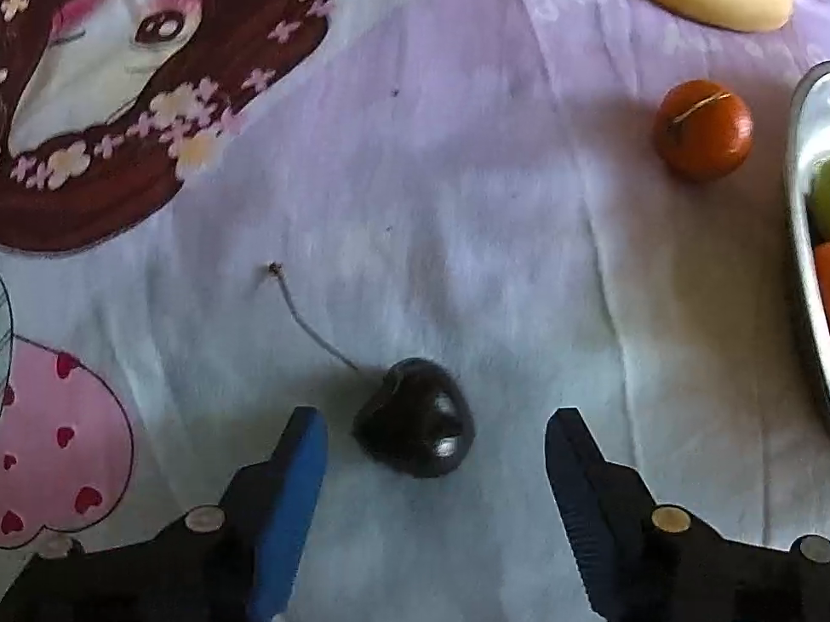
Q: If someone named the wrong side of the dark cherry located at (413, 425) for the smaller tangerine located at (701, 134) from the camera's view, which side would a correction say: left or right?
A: Right.
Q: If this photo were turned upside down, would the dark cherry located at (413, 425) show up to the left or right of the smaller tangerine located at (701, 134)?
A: Right.
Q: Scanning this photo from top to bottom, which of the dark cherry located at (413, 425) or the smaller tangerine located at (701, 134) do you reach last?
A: The dark cherry.
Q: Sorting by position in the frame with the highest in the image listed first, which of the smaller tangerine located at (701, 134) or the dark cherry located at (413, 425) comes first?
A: The smaller tangerine.
